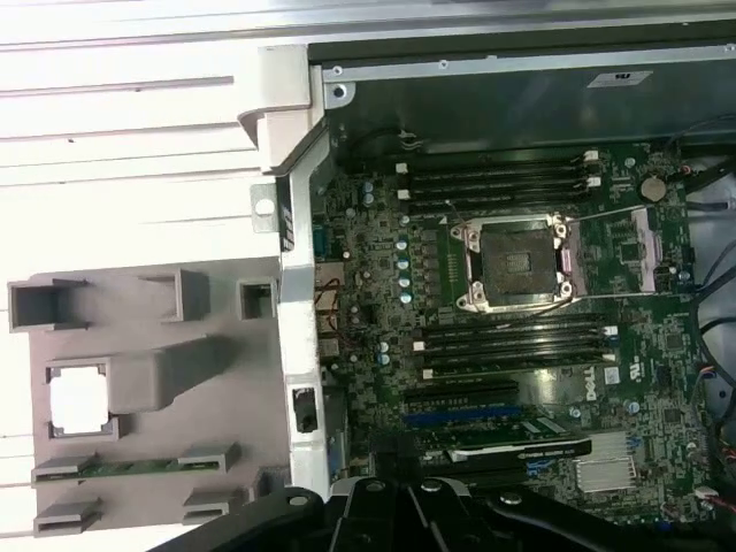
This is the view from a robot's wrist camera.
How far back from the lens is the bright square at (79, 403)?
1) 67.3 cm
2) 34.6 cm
2
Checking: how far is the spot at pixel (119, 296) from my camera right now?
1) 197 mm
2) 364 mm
2
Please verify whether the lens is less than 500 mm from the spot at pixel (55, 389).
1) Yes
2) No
1
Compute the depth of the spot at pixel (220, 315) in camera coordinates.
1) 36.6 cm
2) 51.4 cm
1
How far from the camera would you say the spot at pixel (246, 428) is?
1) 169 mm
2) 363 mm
2
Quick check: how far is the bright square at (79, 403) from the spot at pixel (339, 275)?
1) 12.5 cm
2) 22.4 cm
2
